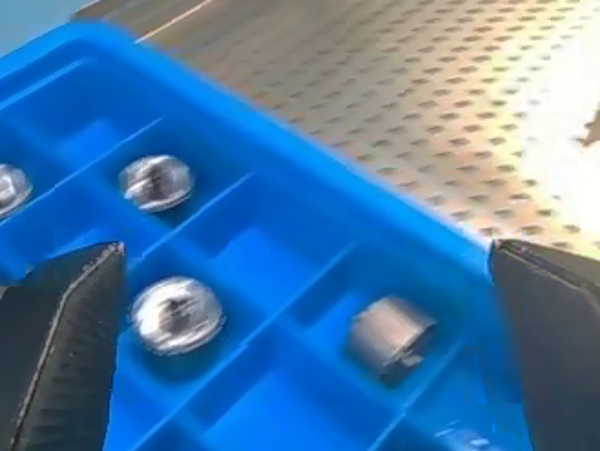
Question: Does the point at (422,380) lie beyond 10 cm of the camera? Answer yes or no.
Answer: Yes

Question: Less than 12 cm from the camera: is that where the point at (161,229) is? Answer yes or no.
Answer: No

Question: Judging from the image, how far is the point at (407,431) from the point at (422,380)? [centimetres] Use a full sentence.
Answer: The point at (407,431) and the point at (422,380) are 2.8 cm apart.

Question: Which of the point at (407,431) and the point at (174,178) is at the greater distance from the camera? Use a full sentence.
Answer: Between the point at (407,431) and the point at (174,178), the object deeper in the scene is the point at (174,178).

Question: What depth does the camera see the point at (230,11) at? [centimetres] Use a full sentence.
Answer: The distance between the lens and the point at (230,11) is 45.9 cm.

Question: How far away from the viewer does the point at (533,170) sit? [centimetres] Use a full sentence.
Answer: The camera's distance to the point at (533,170) comes out to 37.6 cm.

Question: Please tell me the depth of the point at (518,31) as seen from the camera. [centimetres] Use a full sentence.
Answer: The range from the camera to the point at (518,31) is 45.6 cm.

